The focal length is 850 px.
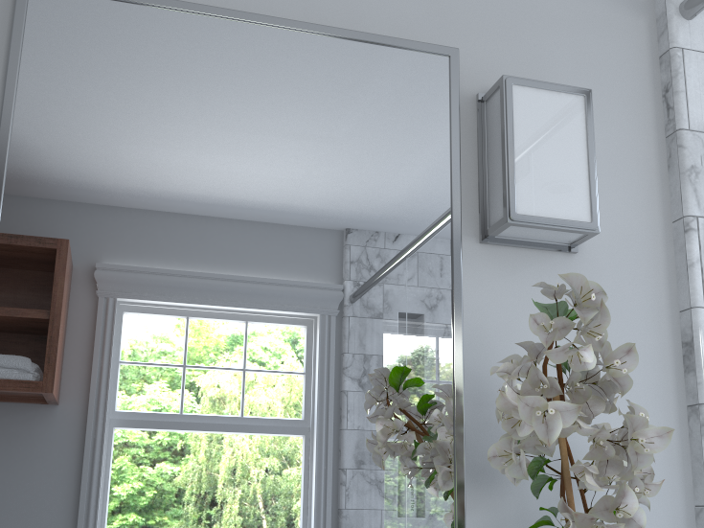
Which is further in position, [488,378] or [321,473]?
[488,378]

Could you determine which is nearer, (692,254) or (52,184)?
(52,184)

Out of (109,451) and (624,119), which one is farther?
(624,119)

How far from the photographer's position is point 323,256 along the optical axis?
1277mm

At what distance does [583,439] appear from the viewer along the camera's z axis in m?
1.34

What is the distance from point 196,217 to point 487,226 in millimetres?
466

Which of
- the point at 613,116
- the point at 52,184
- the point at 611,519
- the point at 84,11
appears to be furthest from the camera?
the point at 613,116

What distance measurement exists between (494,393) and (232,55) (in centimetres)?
66

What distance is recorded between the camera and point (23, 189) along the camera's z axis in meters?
1.18

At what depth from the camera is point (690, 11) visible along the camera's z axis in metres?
1.56

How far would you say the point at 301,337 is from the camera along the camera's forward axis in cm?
123

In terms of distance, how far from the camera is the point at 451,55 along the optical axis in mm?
1433

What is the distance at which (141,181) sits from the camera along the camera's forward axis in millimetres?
1233

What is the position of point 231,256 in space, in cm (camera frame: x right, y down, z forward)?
(-18, -1, 124)

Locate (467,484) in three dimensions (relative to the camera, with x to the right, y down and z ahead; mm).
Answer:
(175, 332, 1268)

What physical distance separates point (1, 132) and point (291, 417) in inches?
22.3

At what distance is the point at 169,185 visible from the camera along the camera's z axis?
48.9 inches

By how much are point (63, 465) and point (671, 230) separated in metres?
1.07

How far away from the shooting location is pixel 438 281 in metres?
1.32

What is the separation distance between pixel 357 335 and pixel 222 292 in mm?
208

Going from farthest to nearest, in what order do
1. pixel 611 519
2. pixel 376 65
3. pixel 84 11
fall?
pixel 376 65 > pixel 84 11 > pixel 611 519

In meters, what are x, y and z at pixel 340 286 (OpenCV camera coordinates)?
(-0.02, 0.03, 1.27)

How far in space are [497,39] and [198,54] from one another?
0.53m
